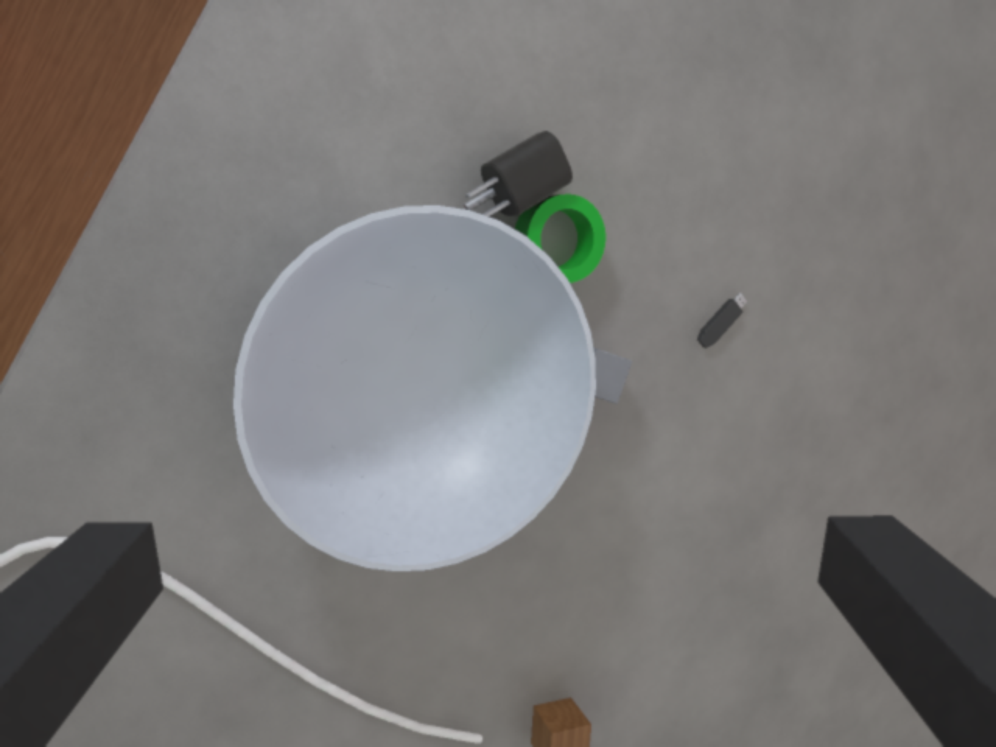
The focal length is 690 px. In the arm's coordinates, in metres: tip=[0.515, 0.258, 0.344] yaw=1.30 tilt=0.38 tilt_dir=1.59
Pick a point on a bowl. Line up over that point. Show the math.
Bowl: pixel (414, 388)
Where the gripper would land: (293, 320)
Error right in the picture: about 0.062 m
Error up in the picture: about -0.042 m
Picture right, in the arm's axes = (cos(yaw), sin(yaw)) = (cos(1.30), sin(1.30)) = (0.267, 0.964)
Picture up, in the arm's axes = (-sin(yaw), cos(yaw)) = (-0.964, 0.267)
Move = error right * picture right + error up * picture up = 0.062 * (0.267, 0.964) + (-0.042) * (-0.964, 0.267) = (0.057, 0.049) m
Goal = tip + move = (0.515, 0.258) + (0.057, 0.049) = (0.572, 0.307) m
Length of the move = sqrt(0.057^2 + 0.049^2) = 0.075 m
Lined up before the move (within 0.02 m)? 0.075 >= 0.02, so no
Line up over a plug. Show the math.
Plug: pixel (721, 321)
Where the gripper would land: (293, 320)
Error right in the picture: about 0.260 m
Error up in the picture: about -0.015 m
Picture right, in the arm's axes = (cos(yaw), sin(yaw)) = (cos(1.30), sin(1.30)) = (0.267, 0.964)
Picture up, in the arm's axes = (-sin(yaw), cos(yaw)) = (-0.964, 0.267)
Move = error right * picture right + error up * picture up = 0.260 * (0.267, 0.964) + (-0.015) * (-0.964, 0.267) = (0.084, 0.247) m
Goal = tip + move = (0.515, 0.258) + (0.084, 0.247) = (0.599, 0.505) m
Length of the move = sqrt(0.084^2 + 0.247^2) = 0.261 m
Lined up before the move (within 0.02 m)? 0.261 >= 0.02, so no
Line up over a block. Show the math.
Block: pixel (559, 725)
Where the gripper would land: (293, 320)
Error right in the picture: about 0.143 m
Error up in the picture: about -0.258 m
Picture right, in the arm's axes = (cos(yaw), sin(yaw)) = (cos(1.30), sin(1.30)) = (0.267, 0.964)
Picture up, in the arm's axes = (-sin(yaw), cos(yaw)) = (-0.964, 0.267)
Move = error right * picture right + error up * picture up = 0.143 * (0.267, 0.964) + (-0.258) * (-0.964, 0.267) = (0.287, 0.069) m
Goal = tip + move = (0.515, 0.258) + (0.287, 0.069) = (0.802, 0.327) m
Length of the move = sqrt(0.287^2 + 0.069^2) = 0.295 m
Lined up before the move (within 0.02 m)? 0.295 >= 0.02, so no
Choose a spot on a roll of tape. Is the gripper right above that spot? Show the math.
Roll of tape: pixel (584, 231)
Where the gripper would land: (293, 320)
Error right in the picture: about 0.160 m
Error up in the picture: about 0.040 m
Picture right, in the arm's axes = (cos(yaw), sin(yaw)) = (cos(1.30), sin(1.30)) = (0.267, 0.964)
Picture up, in the arm's axes = (-sin(yaw), cos(yaw)) = (-0.964, 0.267)
Move = error right * picture right + error up * picture up = 0.160 * (0.267, 0.964) + 0.040 * (-0.964, 0.267) = (0.004, 0.165) m
Goal = tip + move = (0.515, 0.258) + (0.004, 0.165) = (0.519, 0.423) m
Length of the move = sqrt(0.004^2 + 0.165^2) = 0.165 m
Lined up (within 0.02 m)? 0.165 >= 0.02, so no
